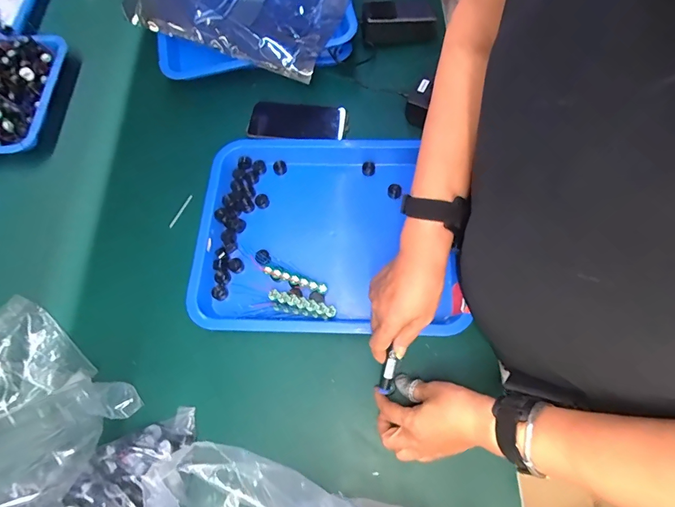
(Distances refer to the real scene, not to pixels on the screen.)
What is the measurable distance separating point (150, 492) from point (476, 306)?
40.4 centimetres

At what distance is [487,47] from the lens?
331 mm

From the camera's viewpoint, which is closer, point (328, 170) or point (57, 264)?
point (328, 170)

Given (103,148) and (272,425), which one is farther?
(103,148)

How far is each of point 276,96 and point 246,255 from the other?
296 millimetres

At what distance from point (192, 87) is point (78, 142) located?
0.234 m

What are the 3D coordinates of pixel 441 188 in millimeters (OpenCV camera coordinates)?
(107, -66, 395)

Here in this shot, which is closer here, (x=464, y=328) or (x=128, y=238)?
(x=464, y=328)

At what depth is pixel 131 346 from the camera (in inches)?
21.16

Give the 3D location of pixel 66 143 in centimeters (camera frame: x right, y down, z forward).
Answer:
(-46.7, -19.1, 68.9)

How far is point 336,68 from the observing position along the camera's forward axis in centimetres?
68.8

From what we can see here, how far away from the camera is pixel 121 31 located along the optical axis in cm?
74.1

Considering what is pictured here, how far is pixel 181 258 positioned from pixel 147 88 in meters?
0.299

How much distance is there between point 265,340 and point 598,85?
1.614 ft

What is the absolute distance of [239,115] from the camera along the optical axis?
67.2 cm

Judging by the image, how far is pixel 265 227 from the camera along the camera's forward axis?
2.035ft

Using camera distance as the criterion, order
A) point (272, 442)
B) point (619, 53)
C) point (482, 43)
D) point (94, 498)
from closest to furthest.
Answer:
point (619, 53) → point (482, 43) → point (94, 498) → point (272, 442)

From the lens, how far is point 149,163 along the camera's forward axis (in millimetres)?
621

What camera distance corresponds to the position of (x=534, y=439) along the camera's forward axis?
329 mm

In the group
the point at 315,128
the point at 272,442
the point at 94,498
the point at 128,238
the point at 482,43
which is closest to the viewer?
the point at 482,43

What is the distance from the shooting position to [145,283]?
571 mm

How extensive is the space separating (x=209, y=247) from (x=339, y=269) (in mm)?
193

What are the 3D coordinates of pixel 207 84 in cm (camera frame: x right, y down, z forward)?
(-22.3, -29.2, 68.1)
